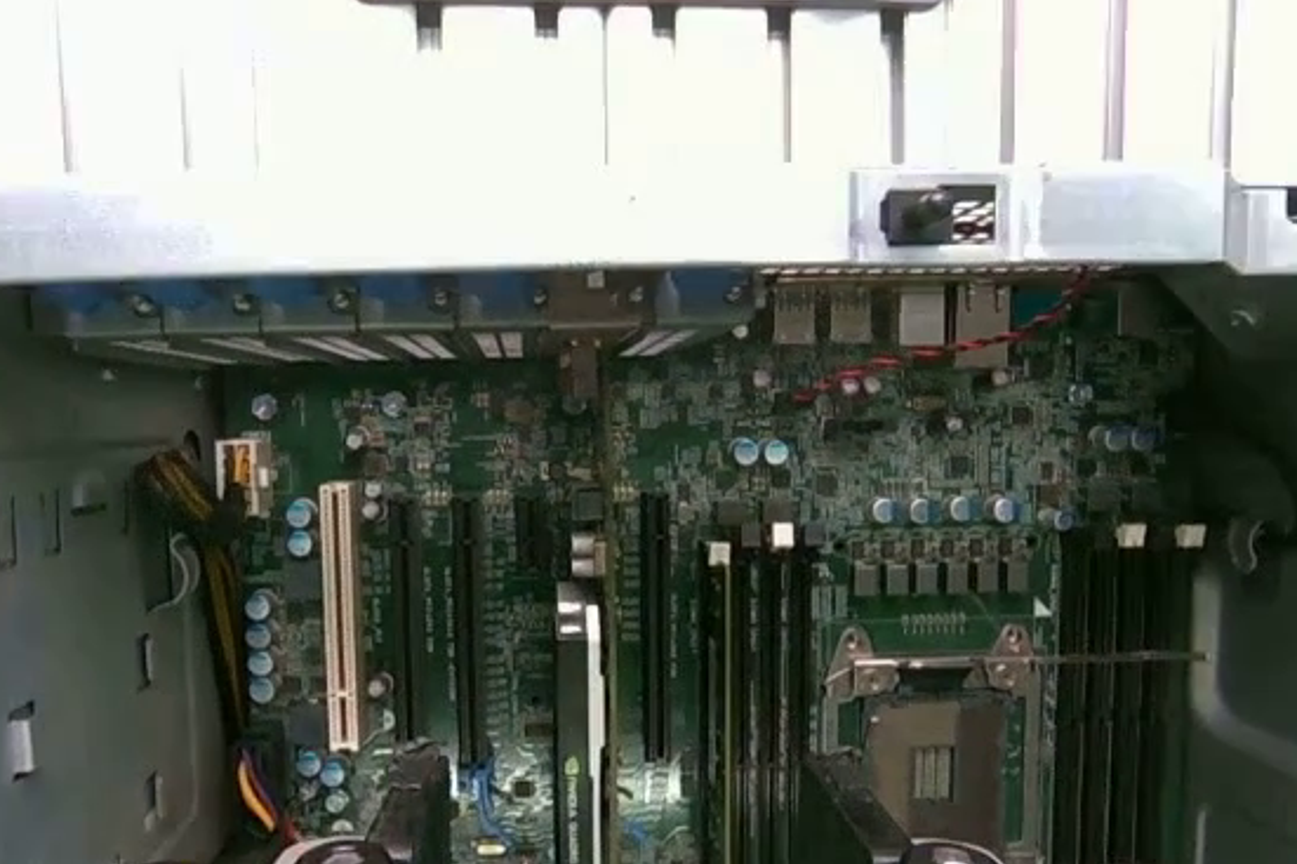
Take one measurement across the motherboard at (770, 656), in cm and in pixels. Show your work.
Actual size ≈ 31.4 cm
Opposite edges: (249, 692), (1179, 629)
Size in the image = sqrt((1179 - 249)^2 + (692 - 629)^2) = 932 px
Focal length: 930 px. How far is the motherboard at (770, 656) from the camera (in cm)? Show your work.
Depth = focal length * actual size / size in the image = 930 * 31.4 / 932 = 31.3 cm
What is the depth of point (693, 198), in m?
0.151
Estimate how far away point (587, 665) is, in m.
0.234
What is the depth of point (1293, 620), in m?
0.280
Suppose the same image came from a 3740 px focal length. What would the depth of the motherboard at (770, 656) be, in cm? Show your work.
Depth = focal length * actual size / size in the image = 3740 * 31.4 / 932 = 126.0 cm
